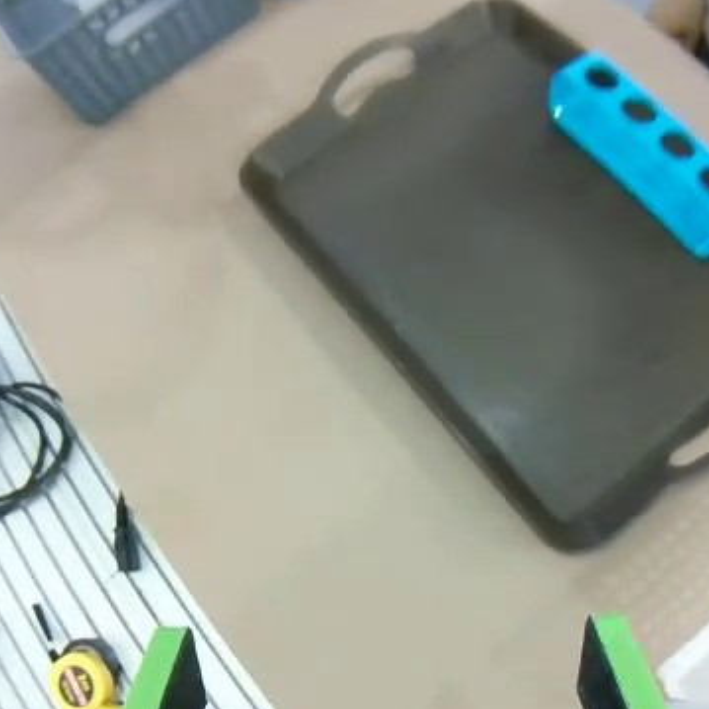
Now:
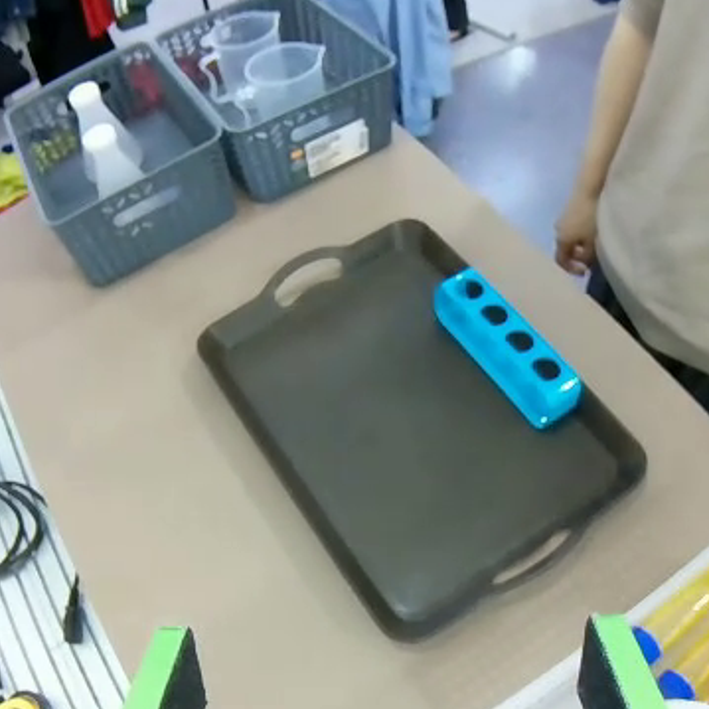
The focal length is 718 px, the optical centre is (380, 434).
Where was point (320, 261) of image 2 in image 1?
[387, 54]
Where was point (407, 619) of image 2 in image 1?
[570, 519]
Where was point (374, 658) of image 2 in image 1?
[532, 572]
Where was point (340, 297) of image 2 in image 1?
[417, 99]
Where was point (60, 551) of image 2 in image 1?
[95, 461]
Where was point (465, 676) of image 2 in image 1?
[646, 584]
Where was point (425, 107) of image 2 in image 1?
out of view
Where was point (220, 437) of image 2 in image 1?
[287, 296]
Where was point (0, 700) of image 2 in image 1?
[53, 655]
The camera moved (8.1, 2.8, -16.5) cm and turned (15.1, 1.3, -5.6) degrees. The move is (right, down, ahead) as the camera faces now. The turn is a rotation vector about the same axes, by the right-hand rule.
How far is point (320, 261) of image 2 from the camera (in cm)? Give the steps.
In image 1: (387, 54)
Lens distortion: too large to triangulate
Depth ~ 79.0 cm
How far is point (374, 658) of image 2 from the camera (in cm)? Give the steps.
In image 1: (532, 572)
Lens distortion: too large to triangulate
Depth ~ 59.0 cm
